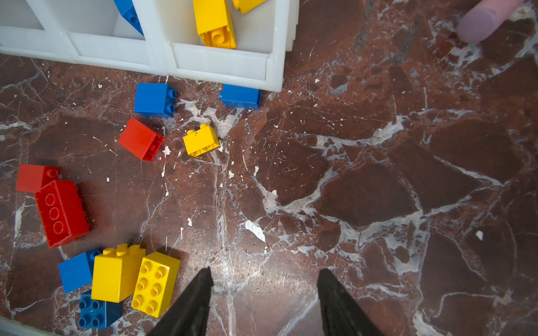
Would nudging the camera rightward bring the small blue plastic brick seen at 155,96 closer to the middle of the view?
No.

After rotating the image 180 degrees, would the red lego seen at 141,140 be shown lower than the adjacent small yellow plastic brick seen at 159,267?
Yes.

